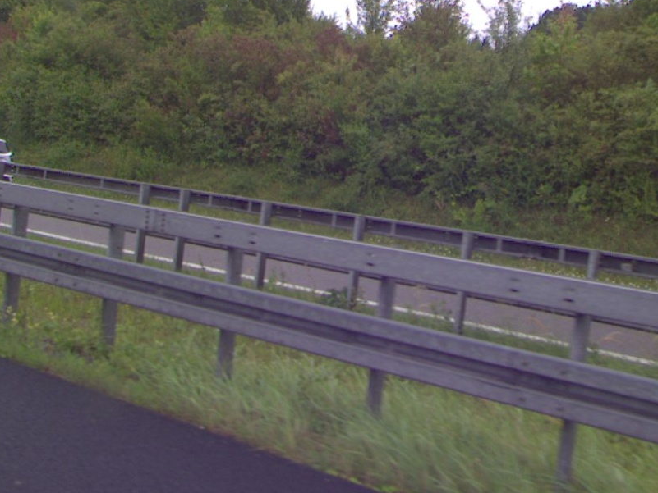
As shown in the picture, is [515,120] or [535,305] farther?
[515,120]

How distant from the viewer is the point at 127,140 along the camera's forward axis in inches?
1274

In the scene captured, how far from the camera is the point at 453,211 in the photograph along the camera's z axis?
75.0 feet

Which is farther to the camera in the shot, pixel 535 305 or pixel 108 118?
pixel 108 118

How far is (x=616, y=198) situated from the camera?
21313 millimetres

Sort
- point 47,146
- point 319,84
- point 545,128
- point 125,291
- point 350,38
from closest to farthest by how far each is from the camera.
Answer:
point 125,291 < point 545,128 < point 319,84 < point 350,38 < point 47,146

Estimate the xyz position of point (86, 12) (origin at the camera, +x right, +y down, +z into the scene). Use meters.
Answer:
(-11.15, -10.49, 38.01)

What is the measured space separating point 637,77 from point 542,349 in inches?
724

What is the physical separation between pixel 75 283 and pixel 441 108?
19.4m

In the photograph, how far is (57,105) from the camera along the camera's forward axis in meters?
33.9

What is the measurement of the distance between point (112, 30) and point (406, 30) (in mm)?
12171

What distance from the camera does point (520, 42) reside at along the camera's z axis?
22694 millimetres

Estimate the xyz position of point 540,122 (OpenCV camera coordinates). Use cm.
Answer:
(601, -336, 2236)

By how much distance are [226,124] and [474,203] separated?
33.2 feet

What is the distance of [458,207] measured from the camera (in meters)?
22.8

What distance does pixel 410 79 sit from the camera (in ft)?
83.8

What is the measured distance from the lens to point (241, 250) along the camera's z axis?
5.97m

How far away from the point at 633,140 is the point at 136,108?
1925 cm

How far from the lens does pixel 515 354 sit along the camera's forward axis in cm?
779

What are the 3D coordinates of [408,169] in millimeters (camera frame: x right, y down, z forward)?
(2466, -2284, 24636)

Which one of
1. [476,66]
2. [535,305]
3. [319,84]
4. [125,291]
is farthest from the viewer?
[319,84]

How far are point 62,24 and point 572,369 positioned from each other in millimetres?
31964

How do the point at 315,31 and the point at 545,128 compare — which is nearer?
the point at 545,128
